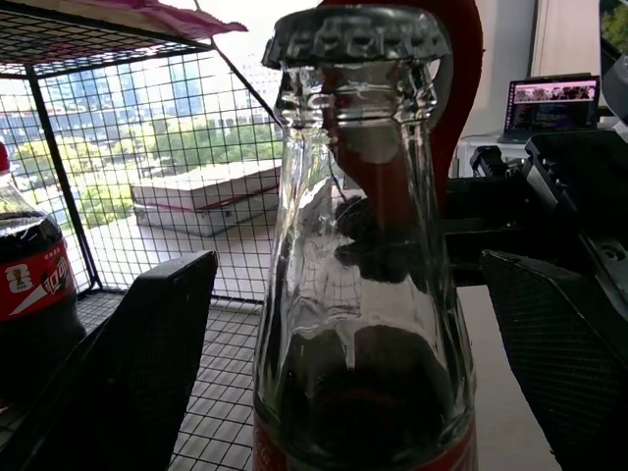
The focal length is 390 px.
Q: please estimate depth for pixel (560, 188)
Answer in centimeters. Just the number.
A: 12.5
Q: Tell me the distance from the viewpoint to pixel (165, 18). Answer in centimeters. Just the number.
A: 19.1
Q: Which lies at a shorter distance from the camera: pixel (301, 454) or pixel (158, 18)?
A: pixel (301, 454)
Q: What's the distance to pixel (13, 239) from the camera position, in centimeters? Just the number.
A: 19.1
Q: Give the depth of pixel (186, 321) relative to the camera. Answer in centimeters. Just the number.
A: 7.8
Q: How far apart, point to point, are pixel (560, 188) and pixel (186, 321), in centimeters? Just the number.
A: 12.1
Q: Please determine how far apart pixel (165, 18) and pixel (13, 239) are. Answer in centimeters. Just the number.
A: 13.5
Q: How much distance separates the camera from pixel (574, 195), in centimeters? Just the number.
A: 12.2
